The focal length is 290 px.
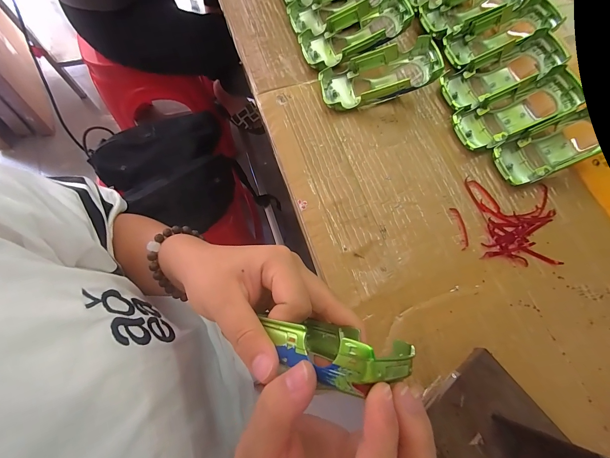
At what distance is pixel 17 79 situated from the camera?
3.761ft

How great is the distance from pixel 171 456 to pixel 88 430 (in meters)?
0.060

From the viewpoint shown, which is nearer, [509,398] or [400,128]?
[509,398]

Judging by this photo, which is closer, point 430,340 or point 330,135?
point 430,340

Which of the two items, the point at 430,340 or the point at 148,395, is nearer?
the point at 148,395

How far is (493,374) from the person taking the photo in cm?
25.5

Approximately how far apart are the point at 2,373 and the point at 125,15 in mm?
760

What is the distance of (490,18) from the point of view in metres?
0.360

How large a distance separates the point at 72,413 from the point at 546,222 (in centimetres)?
42.2

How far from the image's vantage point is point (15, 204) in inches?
7.29

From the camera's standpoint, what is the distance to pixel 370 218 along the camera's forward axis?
30.1 centimetres

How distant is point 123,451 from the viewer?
173 mm

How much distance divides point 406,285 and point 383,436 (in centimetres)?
18.1

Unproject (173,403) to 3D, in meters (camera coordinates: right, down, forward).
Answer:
(-0.094, 0.126, 0.211)

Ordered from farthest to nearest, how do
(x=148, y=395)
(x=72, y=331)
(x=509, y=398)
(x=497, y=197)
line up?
1. (x=497, y=197)
2. (x=509, y=398)
3. (x=148, y=395)
4. (x=72, y=331)

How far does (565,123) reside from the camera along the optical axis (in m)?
0.326

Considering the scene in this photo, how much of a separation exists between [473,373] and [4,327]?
329 mm

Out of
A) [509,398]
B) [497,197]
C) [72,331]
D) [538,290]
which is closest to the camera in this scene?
[72,331]

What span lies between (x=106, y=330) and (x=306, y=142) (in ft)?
0.813

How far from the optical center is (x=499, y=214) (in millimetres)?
308

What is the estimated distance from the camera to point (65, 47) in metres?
1.144

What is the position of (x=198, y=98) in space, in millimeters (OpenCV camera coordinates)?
(-324, -398, 888)

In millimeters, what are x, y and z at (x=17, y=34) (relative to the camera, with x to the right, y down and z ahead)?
(-1047, -709, 1064)
